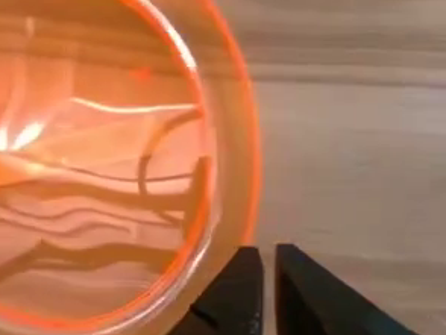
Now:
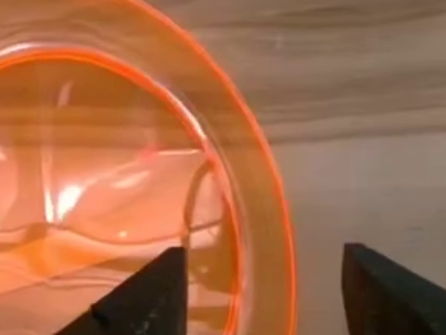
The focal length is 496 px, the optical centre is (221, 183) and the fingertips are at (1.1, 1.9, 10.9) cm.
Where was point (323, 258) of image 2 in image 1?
[283, 181]
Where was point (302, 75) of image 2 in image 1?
[286, 24]
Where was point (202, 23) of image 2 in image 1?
out of view
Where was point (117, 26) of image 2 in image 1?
out of view
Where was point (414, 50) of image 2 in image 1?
[378, 16]
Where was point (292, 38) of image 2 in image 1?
out of view
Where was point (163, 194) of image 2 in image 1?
[148, 113]
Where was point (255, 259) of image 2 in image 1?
[226, 179]
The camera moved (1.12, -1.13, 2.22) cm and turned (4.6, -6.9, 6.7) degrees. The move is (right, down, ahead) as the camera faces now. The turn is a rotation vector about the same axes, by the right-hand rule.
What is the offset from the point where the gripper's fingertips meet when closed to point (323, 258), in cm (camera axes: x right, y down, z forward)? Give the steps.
Match in image 1: (283, 181)
Lens distortion: small
Corrected for the turn = (283, 181) rotated by (-4.6, 6.9, -6.7) degrees = (347, 210)
Disparity in y = 210 - 258 = -48 px
Pixels from centre = 210 - 183 = 27 px
Depth = (focal length × move down - pixels from centre × move ahead) / disparity = (496 × (-1.13) - 27 × 2.22) / (-48) = (-560.48 - 59.94) / (-48) = -620.42 / (-48) = 12.9 cm
Right of the camera = (x - centre x) × depth / focal length = (323 - 221) × 12.9 / 496 = 2.7 cm
Down from the camera = (y - centre y) × depth / focal length = (258 - 183) × 12.9 / 496 = 2.0 cm
Offset = (right, down, depth) - fingertips = (2.7, 2.0, 12.9) - (1.1, 1.9, 10.9) = (1.6, 0.1, 2.0) cm
Would the fingertips close on that exact spot? no
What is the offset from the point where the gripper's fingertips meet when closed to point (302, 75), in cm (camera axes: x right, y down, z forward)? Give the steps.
Match in image 1: (286, 24)
Lens distortion: small
Corrected for the turn = (286, 24) rotated by (-4.6, 6.9, -6.7) degrees = (329, 54)
Disparity in x = 329 - 302 = 27 px
Pixels from centre = 329 - 221 = 108 px
Depth = (focal length × move right - pixels from centre × move ahead) / disparity = (496 × 1.12 - 108 × 2.22) / 27 = (555.52 - 239.76) / 27 = 315.76 / 27 = 11.7 cm
Right of the camera = (x - centre x) × depth / focal length = (302 - 221) × 11.7 / 496 = 1.9 cm
Down from the camera = (y - centre y) × depth / focal length = (75 - 183) × 11.7 / 496 = -2.5 cm
Offset = (right, down, depth) - fingertips = (1.9, -2.5, 11.7) - (1.1, 1.9, 10.9) = (0.8, -4.4, 0.8) cm
Would the fingertips close on that exact spot? no
